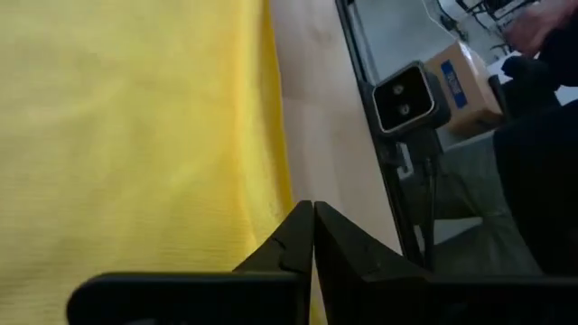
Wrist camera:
How far does the camera sit from pixel x=155, y=118?
[A] 25.7 cm
[B] 14.2 cm
[C] 7.9 cm
[B] 14.2 cm
How far from the camera would you say pixel x=114, y=187 is?
[A] 8.0 cm
[B] 18.1 cm
[C] 12.0 cm
[D] 27.2 cm
[C] 12.0 cm
camera to pixel x=207, y=240 longer than camera to pixel x=163, y=16?
[A] No
[B] Yes
[A] No
Pixel x=23, y=251 closer than pixel x=240, y=196?
[A] Yes
[B] No
[A] Yes
What depth does the camera see pixel x=216, y=126 at?
[A] 10.8 cm
[B] 16.1 cm
[C] 4.9 cm
[D] 7.2 cm
[B] 16.1 cm
